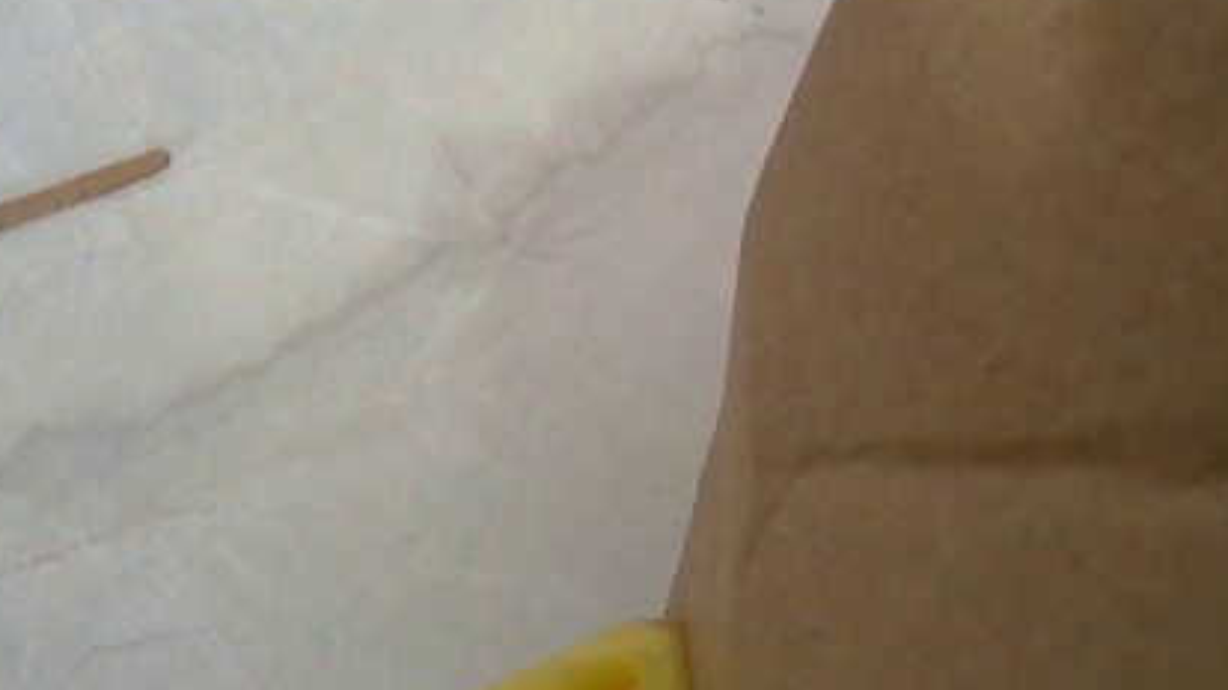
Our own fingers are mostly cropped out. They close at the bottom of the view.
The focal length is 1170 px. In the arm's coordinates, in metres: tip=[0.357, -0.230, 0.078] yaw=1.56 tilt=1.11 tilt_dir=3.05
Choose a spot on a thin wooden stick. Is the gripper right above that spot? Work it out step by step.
Thin wooden stick: pixel (28, 206)
Where the gripper would land: (733, 686)
Error right in the picture ≈ -0.098 m
Error up in the picture ≈ 0.084 m
Picture right, in the arm's axes = (cos(yaw), sin(yaw)) = (cos(1.56), sin(1.56)) = (0.011, 1.000)
Picture up, in the arm's axes = (-sin(yaw), cos(yaw)) = (-1.000, 0.011)
Move = error right * picture right + error up * picture up = -0.098 * (0.011, 1.000) + 0.084 * (-1.000, 0.011) = (-0.085, -0.097) m
Goal = tip + move = (0.357, -0.230) + (-0.085, -0.097) = (0.272, -0.327) m
Distance to move = sqrt((-0.085)^2 + (-0.097)^2) = 0.129 m
Lined up (within 0.02 m)? 0.129 >= 0.02, so no
